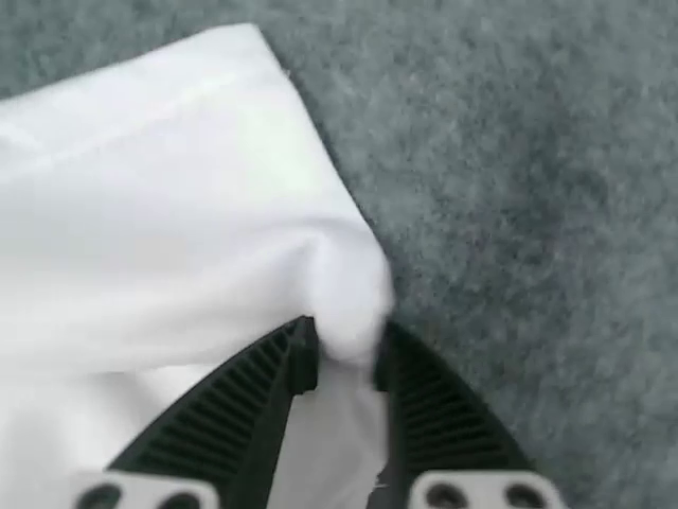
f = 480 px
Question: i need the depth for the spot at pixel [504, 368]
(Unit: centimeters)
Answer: 14.4

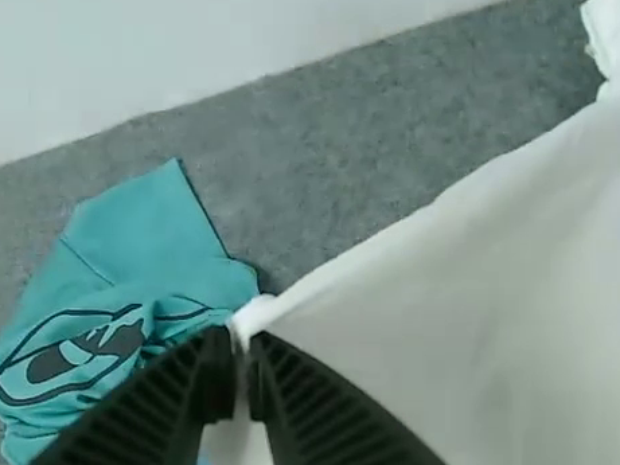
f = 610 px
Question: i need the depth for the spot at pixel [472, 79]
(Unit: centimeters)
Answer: 36.0

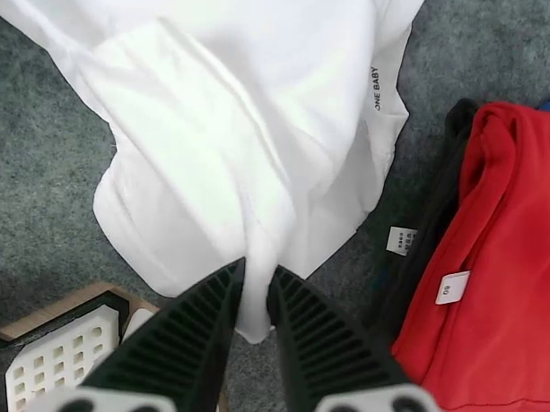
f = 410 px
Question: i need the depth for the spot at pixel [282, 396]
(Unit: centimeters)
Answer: 24.7

